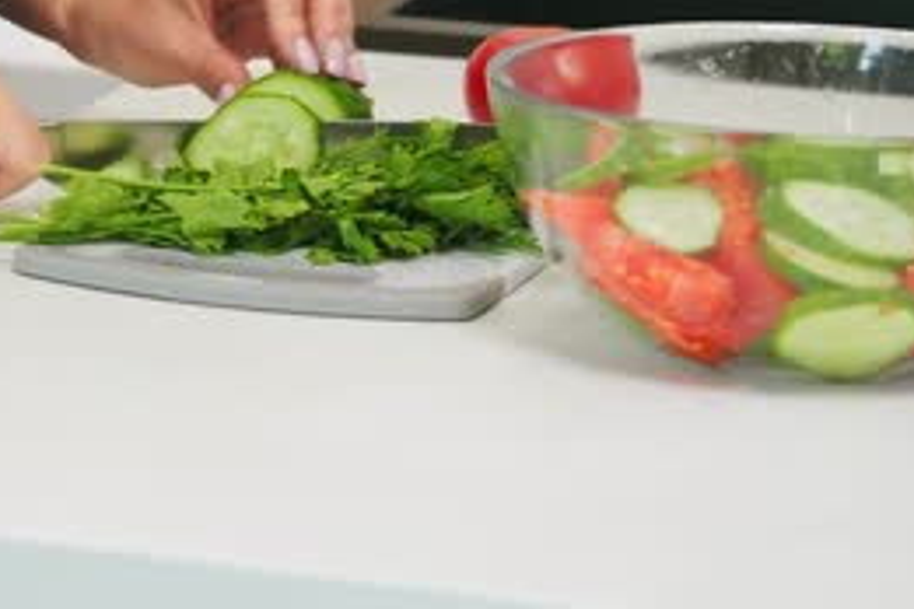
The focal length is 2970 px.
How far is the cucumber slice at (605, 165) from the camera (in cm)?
101.1
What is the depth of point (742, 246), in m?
0.989
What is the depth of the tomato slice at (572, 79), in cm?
117.7
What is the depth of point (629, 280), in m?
1.014
